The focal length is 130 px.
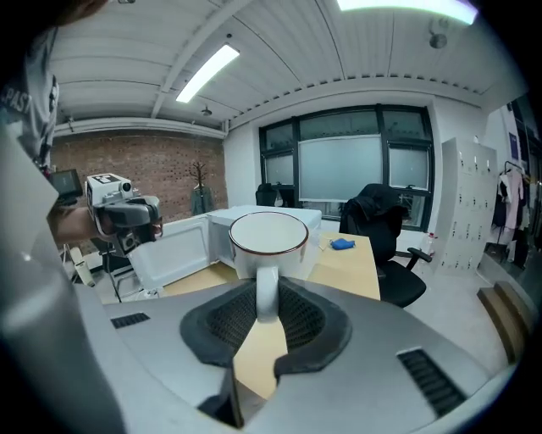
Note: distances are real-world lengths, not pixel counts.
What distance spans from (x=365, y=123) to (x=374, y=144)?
46.6 centimetres

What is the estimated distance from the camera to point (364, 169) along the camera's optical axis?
199.7cm

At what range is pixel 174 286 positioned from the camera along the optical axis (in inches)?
17.31

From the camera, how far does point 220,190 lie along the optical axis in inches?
137.60

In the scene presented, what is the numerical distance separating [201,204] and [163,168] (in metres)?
1.181

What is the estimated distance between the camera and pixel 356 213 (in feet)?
2.948

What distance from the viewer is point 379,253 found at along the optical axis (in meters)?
0.877

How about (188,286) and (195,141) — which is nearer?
(188,286)

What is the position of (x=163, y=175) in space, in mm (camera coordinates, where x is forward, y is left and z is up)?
(2237, 2261, 832)

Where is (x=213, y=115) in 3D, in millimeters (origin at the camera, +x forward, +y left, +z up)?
(2513, 1320, 2396)

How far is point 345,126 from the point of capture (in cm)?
200.9

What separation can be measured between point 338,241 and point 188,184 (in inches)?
126.52

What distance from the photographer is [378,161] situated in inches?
71.58

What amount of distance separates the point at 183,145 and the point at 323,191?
3.347m

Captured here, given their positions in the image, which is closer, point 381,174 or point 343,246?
point 343,246

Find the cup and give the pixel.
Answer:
(268, 241)

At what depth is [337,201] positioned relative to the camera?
2415 millimetres

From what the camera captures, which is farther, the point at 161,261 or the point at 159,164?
the point at 159,164
